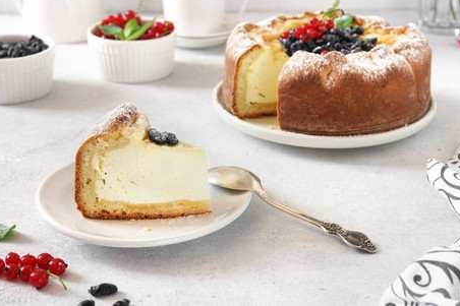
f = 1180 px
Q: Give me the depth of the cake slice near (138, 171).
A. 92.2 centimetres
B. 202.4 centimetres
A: A
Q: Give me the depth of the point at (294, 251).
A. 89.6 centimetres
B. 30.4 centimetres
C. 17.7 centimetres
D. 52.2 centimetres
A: A
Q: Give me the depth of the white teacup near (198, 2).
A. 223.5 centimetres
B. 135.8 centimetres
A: B
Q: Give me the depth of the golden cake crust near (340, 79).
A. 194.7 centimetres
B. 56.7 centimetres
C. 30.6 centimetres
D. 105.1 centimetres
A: D
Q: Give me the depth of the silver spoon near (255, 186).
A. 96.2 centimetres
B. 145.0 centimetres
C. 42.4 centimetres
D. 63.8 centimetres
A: A
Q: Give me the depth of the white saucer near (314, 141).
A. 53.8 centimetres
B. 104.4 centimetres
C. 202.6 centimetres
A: B
